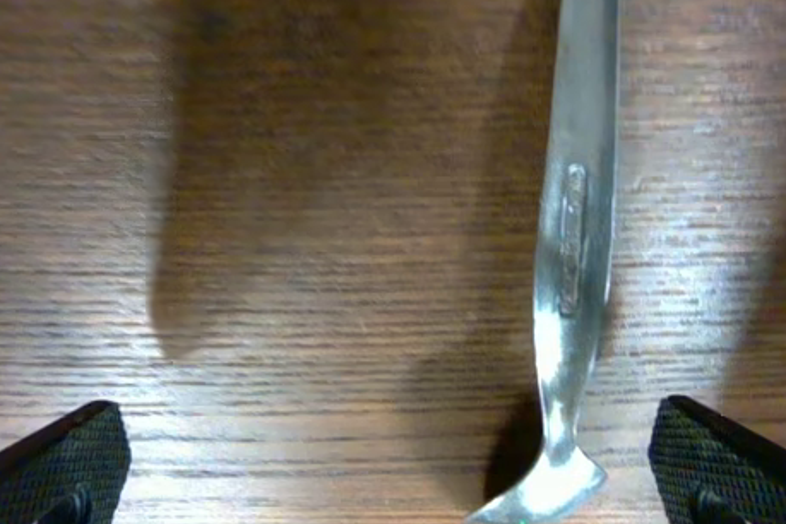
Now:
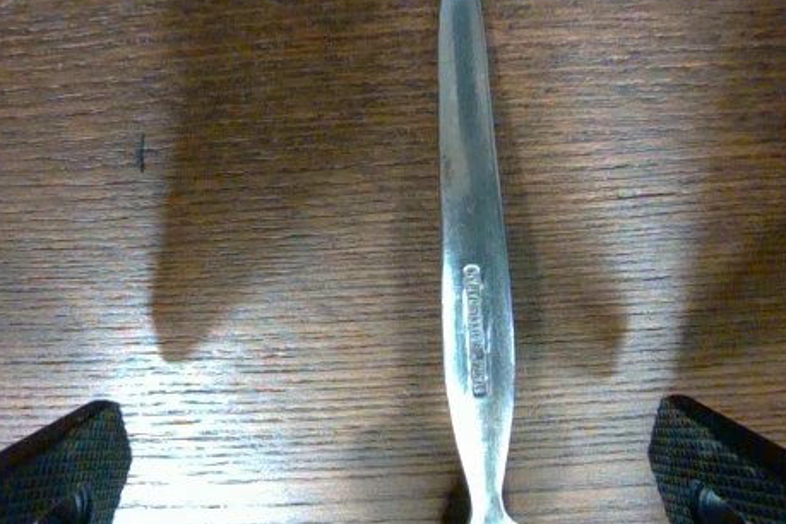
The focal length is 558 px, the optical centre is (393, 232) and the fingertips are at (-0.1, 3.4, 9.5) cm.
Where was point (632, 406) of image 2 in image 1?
[706, 339]
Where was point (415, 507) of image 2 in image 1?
[465, 445]
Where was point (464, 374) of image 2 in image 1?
[554, 290]
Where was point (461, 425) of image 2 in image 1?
[542, 348]
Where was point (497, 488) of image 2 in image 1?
[573, 418]
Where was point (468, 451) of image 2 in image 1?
[546, 376]
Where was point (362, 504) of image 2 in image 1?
[409, 440]
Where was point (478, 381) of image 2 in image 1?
[567, 299]
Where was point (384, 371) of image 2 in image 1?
[453, 293]
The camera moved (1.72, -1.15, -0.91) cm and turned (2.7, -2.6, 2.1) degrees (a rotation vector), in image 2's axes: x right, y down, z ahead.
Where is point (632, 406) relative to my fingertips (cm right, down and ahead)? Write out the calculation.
In image 1: (706, 339)
Lens distortion: small
Corrected for the turn = (706, 339) rotated by (-2.7, 2.6, -2.1) degrees = (748, 357)
Shift in x = 748 - 632 = 116 px
Pixels from centre = 748 - 393 = 355 px
Depth = (focal length · move right - pixels from centre · move ahead) / shift = (558 · 1.72 - 355 · (-0.91)) / 116 = (959.76 - (-323.05)) / 116 = 1282.81 / 116 = 11.1 cm
Right of the camera = (x - centre x) · depth / focal length = (632 - 393) · 11.1 / 558 = 4.8 cm
Down from the camera = (y - centre y) · depth / focal length = (406 - 232) · 11.1 / 558 = 3.5 cm
Offset = (right, down, depth) - fingertips = (4.8, 3.5, 11.1) - (-0.1, 3.4, 9.5) = (4.9, 0.1, 1.6) cm
Between the fingers? maybe
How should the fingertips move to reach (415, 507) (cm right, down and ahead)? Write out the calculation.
In image 1: (465, 445)
Lens distortion: small
Corrected for the turn = (465, 445) rotated by (-2.7, 2.6, -2.1) degrees = (501, 474)
Shift in x = 501 - 415 = 86 px
Pixels from centre = 501 - 393 = 108 px
Depth = (focal length · move right - pixels from centre · move ahead) / shift = (558 · 1.72 - 108 · (-0.91)) / 86 = (959.76 - (-98.28)) / 86 = 1058.04 / 86 = 12.3 cm
Right of the camera = (x - centre x) · depth / focal length = (415 - 393) · 12.3 / 558 = 0.5 cm
Down from the camera = (y - centre y) · depth / focal length = (507 - 232) · 12.3 / 558 = 6.1 cm
Offset = (right, down, depth) - fingertips = (0.5, 6.1, 12.3) - (-0.1, 3.4, 9.5) = (0.6, 2.7, 2.8) cm
Between the fingers? no
